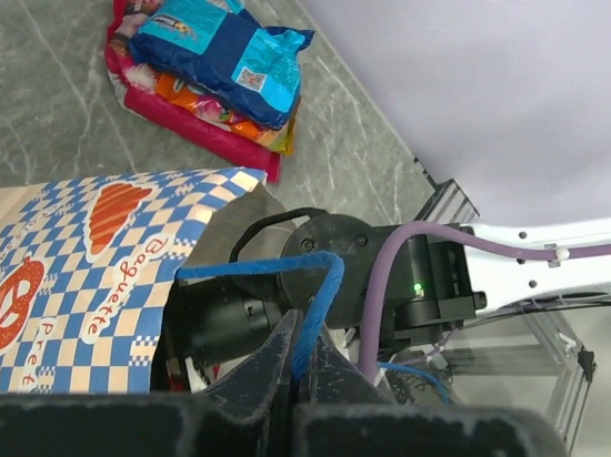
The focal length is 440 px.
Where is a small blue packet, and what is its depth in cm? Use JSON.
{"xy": [212, 47], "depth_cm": 48.2}
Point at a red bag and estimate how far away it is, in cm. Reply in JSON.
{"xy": [127, 74], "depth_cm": 47.1}
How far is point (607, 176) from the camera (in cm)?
67.7
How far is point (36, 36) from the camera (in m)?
0.47
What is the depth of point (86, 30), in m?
0.50
